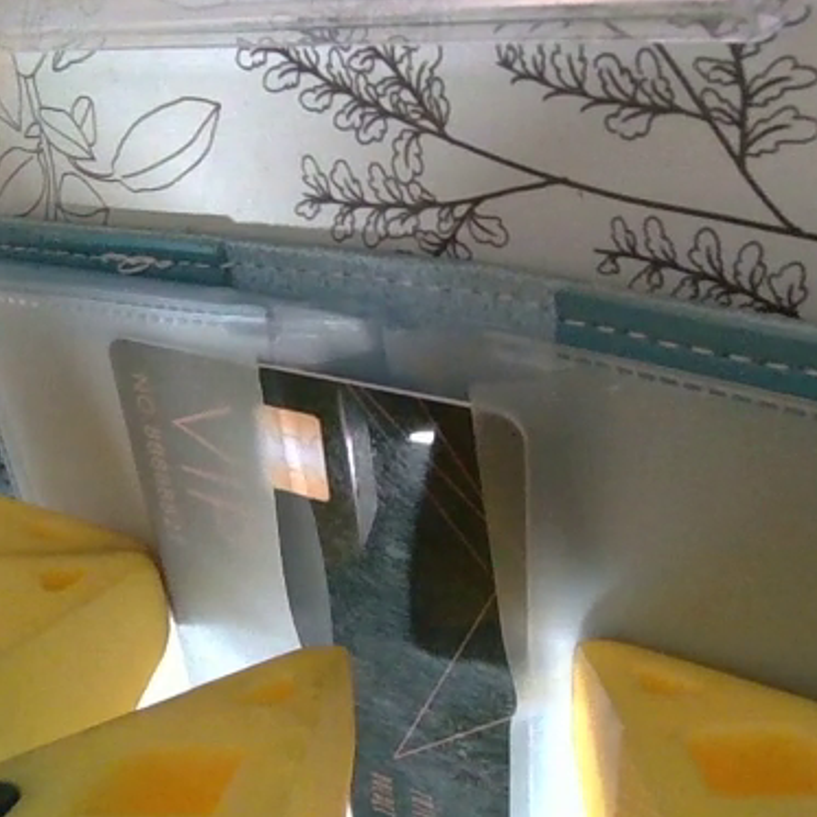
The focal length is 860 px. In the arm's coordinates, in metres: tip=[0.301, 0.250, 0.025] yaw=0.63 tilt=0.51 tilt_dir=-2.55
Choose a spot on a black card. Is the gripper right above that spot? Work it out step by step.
Black card: pixel (386, 493)
Spot straight below the gripper: (473, 668)
Offset right in the image ≈ -0.010 m
Offset up in the image ≈ 0.020 m
Image right, in the arm's axes = (cos(yaw), sin(yaw)) = (cos(0.63), sin(0.63)) = (0.808, 0.589)
Image up, in the arm's axes = (-sin(yaw), cos(yaw)) = (-0.589, 0.808)
Move = offset right · image right + offset up · image up = -0.010 · (0.808, 0.589) + 0.020 · (-0.589, 0.808) = (-0.020, 0.010) m
Goal = tip + move = (0.301, 0.250) + (-0.020, 0.010) = (0.281, 0.260) m
Length of the move = √((-0.020)² + 0.010²) = 0.022 m
Lined up (within 0.02 m)? 0.022 ≥ 0.02, so no
